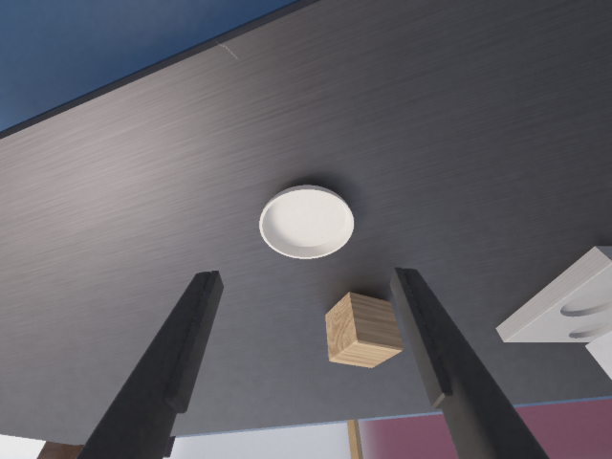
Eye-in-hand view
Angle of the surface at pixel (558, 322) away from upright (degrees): 90
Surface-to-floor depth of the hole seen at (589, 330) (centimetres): 0.5
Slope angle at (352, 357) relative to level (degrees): 0
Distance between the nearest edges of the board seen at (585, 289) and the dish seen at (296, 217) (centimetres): 18.5
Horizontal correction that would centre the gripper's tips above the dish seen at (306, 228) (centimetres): 3.4
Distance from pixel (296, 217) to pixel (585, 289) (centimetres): 23.2
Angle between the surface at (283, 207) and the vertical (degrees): 90
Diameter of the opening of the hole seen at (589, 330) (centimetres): 3.4
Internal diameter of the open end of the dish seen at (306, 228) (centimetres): 5.3
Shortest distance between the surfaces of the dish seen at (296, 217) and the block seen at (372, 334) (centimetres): 6.3
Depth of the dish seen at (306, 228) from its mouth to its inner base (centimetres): 0.8
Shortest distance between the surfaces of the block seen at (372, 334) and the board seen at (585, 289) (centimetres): 13.1
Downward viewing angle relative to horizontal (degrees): 46
